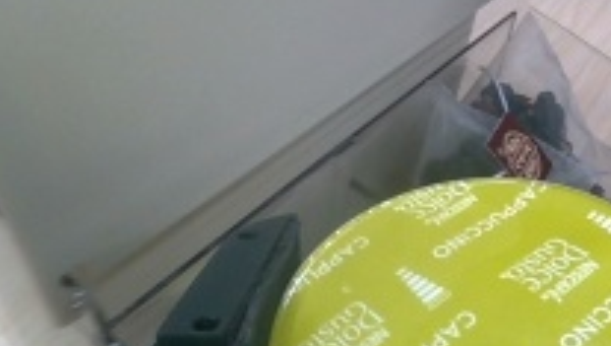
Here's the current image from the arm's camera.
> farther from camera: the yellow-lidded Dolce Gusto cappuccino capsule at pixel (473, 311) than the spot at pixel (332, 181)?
no
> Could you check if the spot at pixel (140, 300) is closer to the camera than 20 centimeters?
yes
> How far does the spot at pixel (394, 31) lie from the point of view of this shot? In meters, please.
0.152 meters
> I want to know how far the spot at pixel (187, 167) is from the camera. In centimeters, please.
11.4 centimeters
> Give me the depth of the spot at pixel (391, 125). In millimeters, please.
165 millimeters
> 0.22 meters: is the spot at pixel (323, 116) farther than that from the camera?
no
